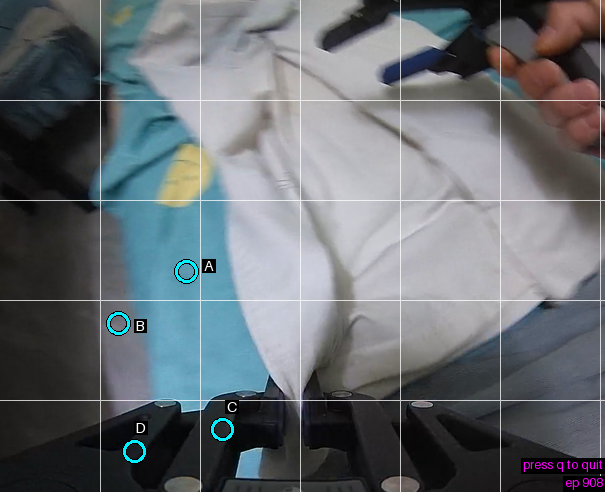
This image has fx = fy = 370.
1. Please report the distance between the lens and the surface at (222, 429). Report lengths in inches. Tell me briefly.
Looks like 3.0 inches.
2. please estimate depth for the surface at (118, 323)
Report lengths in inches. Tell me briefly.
Around 31.4 inches.
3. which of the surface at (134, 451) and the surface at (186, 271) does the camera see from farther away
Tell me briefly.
The surface at (186, 271) lies farther out.
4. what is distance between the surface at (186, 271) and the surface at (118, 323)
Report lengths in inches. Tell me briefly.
Close to 23.7 inches.
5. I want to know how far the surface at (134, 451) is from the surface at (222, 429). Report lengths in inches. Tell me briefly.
Around 0.9 inches, point to point.
